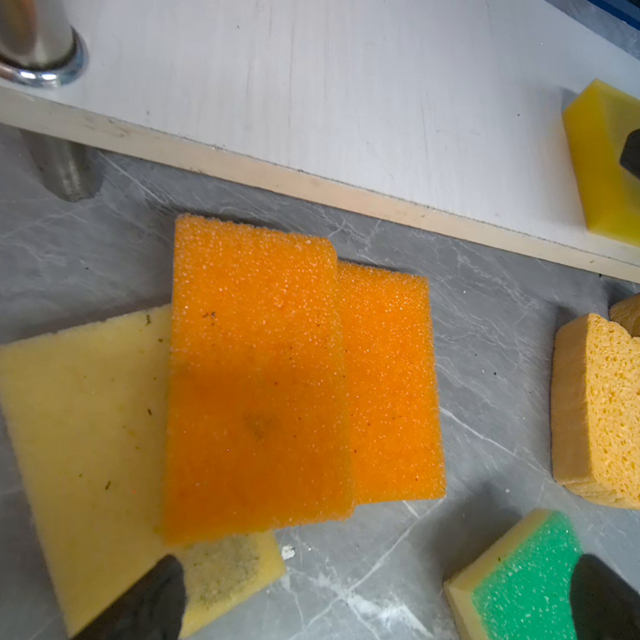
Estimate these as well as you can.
Question: If this image had been mistakenly mirrored left-to-right, on which side of the pale sponge at pixel (x=82, y=421) would the orange sponges at pixel (x=256, y=377) appear, right or left?
Answer: left

Question: Scanning the image from right to left, is the orange sponges at pixel (x=256, y=377) passed before the pale sponge at pixel (x=82, y=421)?
Answer: yes

